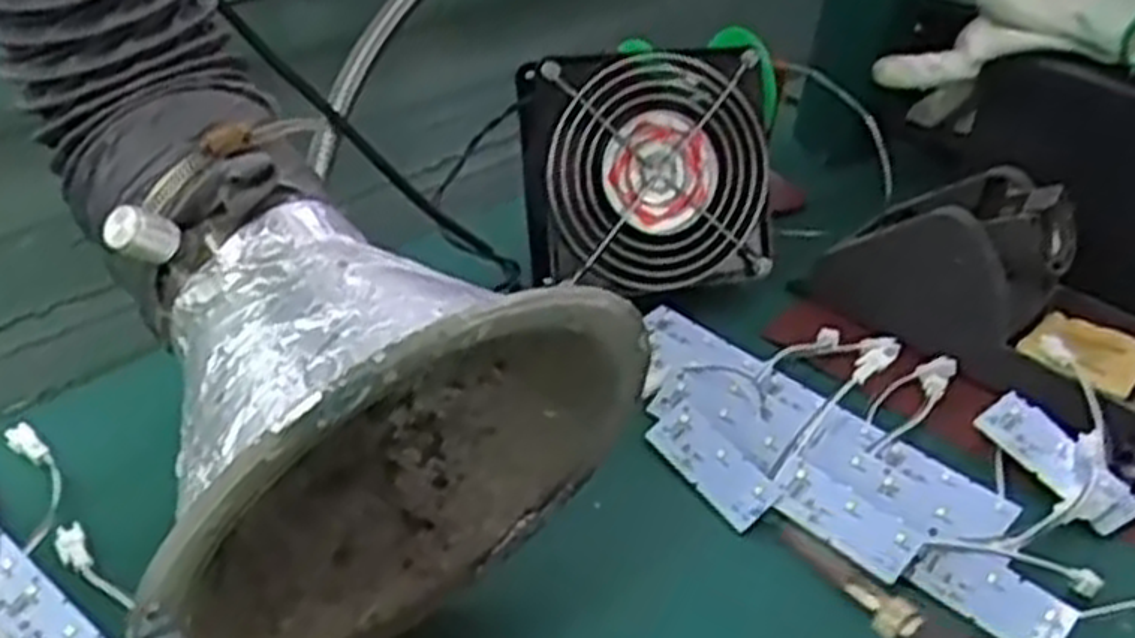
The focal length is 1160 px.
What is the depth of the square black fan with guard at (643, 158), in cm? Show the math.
Endpoints: (522, 169), (768, 169)
True size ≈ 12.8 cm
Apparent size = 768 - 522 = 246 px
Distance from the camera = focal length * true size / apparent size = 1160 * 12.8 / 246 = 60.4 cm
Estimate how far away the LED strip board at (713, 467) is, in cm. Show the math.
Endpoints: (664, 415), (763, 514)
True size ≈ 6.1 cm
Apparent size = sqrt((763 - 664)^2 + (514 - 415)^2) = 140 px
Distance from the camera = focal length * true size / apparent size = 1160 * 6.1 / 140 = 50.5 cm
